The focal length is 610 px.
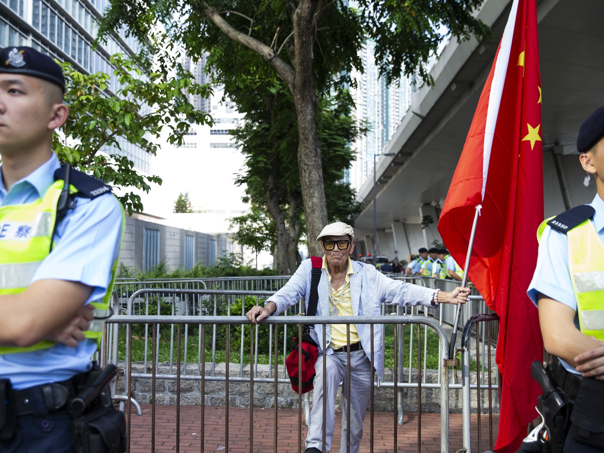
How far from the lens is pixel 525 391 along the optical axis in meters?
3.67

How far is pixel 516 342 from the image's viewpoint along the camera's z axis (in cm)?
362

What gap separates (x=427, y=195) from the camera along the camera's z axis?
45159mm

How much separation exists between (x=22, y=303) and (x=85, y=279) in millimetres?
177

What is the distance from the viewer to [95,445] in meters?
1.70

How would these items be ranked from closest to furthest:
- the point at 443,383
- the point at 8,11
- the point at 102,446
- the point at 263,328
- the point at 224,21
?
1. the point at 102,446
2. the point at 443,383
3. the point at 263,328
4. the point at 224,21
5. the point at 8,11

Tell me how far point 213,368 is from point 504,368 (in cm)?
390

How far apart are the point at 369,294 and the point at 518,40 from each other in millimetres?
2084

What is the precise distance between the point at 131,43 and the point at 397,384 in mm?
52633

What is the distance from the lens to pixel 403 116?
1095 inches

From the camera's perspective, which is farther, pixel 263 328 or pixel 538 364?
pixel 263 328

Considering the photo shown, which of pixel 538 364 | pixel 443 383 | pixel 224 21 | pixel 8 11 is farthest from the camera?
pixel 8 11

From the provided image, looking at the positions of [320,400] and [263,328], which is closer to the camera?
[320,400]

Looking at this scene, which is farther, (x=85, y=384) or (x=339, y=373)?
(x=339, y=373)

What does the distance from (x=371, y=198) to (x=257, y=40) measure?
40.8m

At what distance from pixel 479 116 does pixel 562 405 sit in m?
2.17

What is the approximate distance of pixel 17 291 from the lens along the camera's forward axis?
66.6 inches

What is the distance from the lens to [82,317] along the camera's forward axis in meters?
1.77

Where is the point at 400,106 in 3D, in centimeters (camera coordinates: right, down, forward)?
(815, -1006, 5212)

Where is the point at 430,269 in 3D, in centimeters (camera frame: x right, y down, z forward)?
(397, 134, 1937)

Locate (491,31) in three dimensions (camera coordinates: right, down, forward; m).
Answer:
(3.33, -3.45, 11.14)

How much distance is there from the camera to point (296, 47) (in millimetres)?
9191

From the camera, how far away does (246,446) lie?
549cm
